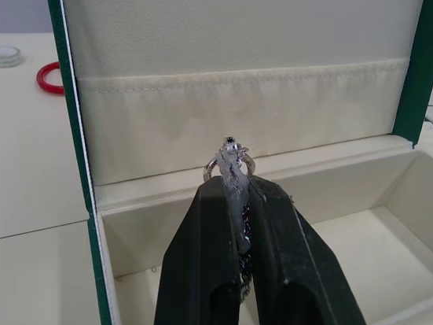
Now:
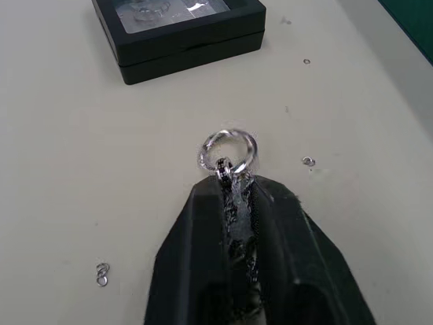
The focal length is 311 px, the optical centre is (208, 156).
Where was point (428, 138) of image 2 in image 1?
out of view
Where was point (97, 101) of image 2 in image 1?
out of view
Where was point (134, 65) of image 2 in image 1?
out of view
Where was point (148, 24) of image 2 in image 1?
out of view
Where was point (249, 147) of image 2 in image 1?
moved
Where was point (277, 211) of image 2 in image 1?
on the gripper
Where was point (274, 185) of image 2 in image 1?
on the gripper
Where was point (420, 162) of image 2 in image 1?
out of view
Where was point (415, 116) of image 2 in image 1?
out of view
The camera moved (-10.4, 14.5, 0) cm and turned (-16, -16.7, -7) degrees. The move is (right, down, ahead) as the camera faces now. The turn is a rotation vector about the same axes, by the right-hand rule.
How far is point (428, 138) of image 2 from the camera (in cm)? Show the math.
In image 1: out of view, so can't triangulate
Estimated depth ≈ 12.5 cm
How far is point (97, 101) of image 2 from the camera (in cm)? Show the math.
In image 1: out of view, so can't triangulate
Estimated depth ≈ 13.7 cm
